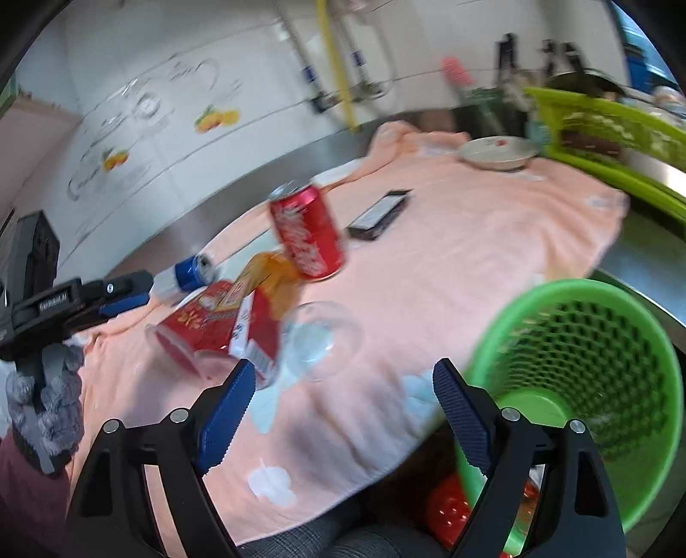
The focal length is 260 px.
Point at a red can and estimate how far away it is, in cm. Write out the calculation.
Pixel: (305, 229)
Edge pixels: (281, 242), (332, 219)
Apparent size = √((332 − 281)² + (242 − 219)²) = 56 px
Real size ≈ 6.1 cm
Depth = focal length × real size ÷ apparent size = 260 × 6.1 ÷ 56 = 28.3 cm
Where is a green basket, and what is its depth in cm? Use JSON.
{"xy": [539, 359], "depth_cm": 27.7}
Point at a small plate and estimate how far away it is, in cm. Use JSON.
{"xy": [496, 152], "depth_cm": 44.6}
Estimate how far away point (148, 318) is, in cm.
42.3
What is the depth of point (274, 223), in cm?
27.5
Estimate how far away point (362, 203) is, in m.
0.453
